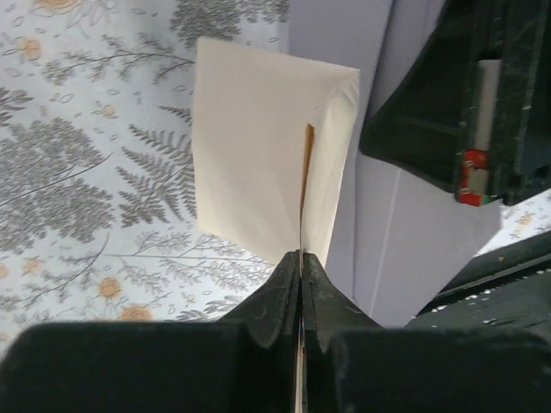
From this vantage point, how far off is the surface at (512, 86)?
0.106 m
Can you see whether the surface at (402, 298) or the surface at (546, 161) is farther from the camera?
The surface at (402, 298)
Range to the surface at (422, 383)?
0.029 m
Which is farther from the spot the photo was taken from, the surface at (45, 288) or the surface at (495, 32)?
The surface at (45, 288)
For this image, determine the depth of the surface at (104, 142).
0.317 m
